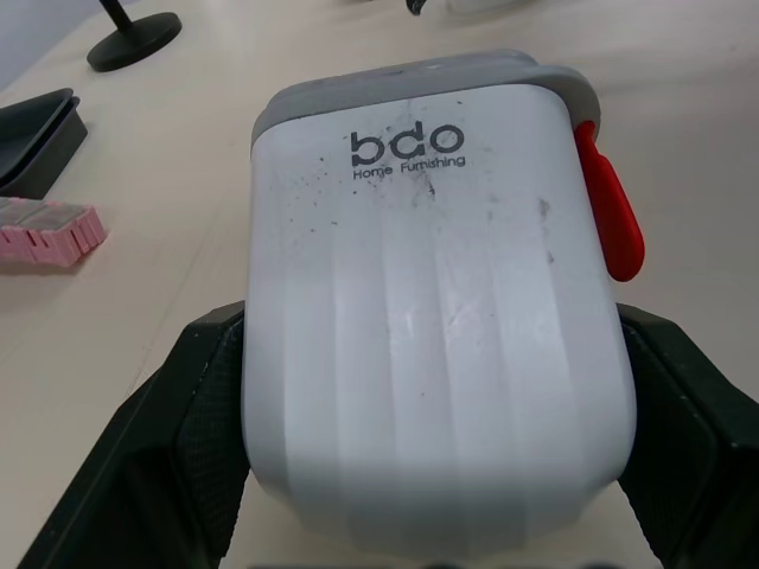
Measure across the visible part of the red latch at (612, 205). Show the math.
Physical size ≈ 3.2 cm
Opposite edges: (592, 123), (631, 279)
Size in the image = √((631 − 592)² + (279 − 123)²) = 161 px
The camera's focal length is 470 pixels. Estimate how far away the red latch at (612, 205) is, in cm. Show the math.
Distance = focal length × physical size / size in the image = 470 × 3.2 / 161 = 9.3 cm
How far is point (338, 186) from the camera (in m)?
0.080
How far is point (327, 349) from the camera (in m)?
0.069
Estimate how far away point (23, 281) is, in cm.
25.0
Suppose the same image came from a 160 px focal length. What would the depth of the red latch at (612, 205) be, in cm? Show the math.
Distance = focal length × physical size / size in the image = 160 × 3.2 / 161 = 3.2 cm
